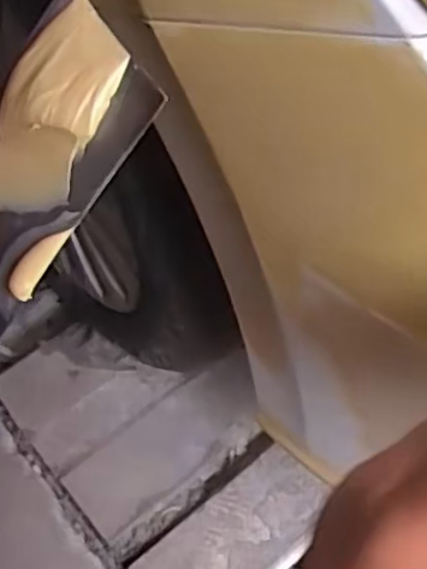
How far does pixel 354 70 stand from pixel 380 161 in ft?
0.13

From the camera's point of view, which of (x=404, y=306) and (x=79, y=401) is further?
(x=79, y=401)

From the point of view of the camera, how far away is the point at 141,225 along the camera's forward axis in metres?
0.55

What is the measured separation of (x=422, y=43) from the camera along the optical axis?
10.66 inches

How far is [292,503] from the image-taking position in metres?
0.79

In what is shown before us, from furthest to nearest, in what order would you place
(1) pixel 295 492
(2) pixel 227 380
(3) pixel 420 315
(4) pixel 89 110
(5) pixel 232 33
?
(2) pixel 227 380 > (1) pixel 295 492 > (3) pixel 420 315 > (5) pixel 232 33 > (4) pixel 89 110

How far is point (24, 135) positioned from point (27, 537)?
2.003 feet

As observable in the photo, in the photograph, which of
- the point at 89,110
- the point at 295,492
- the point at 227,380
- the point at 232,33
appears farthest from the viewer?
the point at 227,380

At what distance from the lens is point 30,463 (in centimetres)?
83.0

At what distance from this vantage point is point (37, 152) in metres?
0.29

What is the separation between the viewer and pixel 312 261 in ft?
1.21

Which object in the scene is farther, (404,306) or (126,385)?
(126,385)

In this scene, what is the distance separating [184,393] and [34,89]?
24.89 inches

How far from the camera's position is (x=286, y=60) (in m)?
0.31

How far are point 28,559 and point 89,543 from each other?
0.07 m

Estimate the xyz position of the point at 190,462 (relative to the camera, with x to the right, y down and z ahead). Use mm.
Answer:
(-26, 201, 814)

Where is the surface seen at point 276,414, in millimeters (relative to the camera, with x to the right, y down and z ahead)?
(49, 102, 565)

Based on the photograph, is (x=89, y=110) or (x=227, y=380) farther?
(x=227, y=380)

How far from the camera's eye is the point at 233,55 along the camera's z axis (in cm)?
32.0

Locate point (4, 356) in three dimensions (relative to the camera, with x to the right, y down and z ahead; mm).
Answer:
(-270, 94, 937)

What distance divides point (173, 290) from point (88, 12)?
1.030 feet

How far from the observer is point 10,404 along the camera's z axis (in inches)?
34.68
